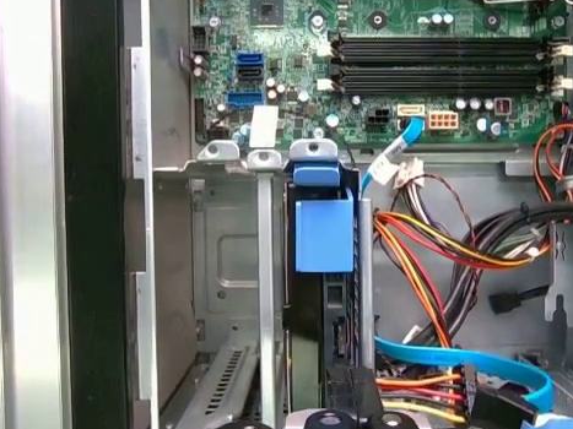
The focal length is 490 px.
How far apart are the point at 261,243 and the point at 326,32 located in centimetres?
18.4

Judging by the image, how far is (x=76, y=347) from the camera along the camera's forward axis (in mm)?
166

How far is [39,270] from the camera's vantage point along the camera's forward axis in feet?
1.14

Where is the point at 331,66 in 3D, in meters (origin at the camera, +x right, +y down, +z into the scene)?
(0.028, -0.091, 0.294)

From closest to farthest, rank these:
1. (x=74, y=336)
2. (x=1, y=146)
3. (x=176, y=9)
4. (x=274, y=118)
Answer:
(x=74, y=336) → (x=274, y=118) → (x=176, y=9) → (x=1, y=146)

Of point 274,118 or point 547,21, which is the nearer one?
point 274,118

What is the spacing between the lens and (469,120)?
0.30 meters

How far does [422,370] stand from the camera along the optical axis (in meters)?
0.23

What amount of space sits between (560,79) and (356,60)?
0.13 m

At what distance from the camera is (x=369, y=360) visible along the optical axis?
18.7 centimetres

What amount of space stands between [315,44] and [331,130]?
5.6cm

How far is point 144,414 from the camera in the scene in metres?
0.17

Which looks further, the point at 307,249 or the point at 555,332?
the point at 555,332

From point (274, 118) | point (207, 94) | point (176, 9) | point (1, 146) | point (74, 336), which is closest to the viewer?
point (74, 336)

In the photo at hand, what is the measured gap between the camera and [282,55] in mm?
311

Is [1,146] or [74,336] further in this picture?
[1,146]

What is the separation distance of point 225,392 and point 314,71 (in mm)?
198

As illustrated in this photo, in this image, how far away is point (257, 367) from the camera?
289 millimetres

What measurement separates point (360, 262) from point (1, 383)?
0.30 metres

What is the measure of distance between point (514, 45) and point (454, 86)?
0.05 meters

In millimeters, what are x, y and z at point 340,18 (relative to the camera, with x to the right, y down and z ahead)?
(35, -127, 307)

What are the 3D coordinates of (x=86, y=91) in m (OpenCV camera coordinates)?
(-0.065, -0.040, 0.162)

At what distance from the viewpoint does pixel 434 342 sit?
0.857ft
